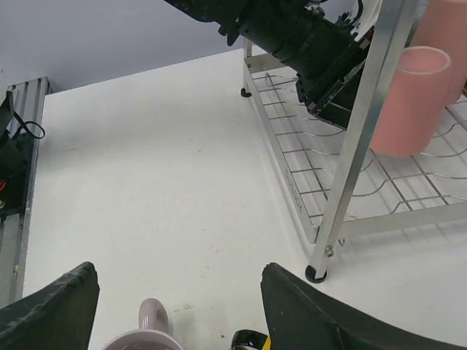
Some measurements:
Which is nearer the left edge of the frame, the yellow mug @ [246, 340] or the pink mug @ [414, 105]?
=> the yellow mug
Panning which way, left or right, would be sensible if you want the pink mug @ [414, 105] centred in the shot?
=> right
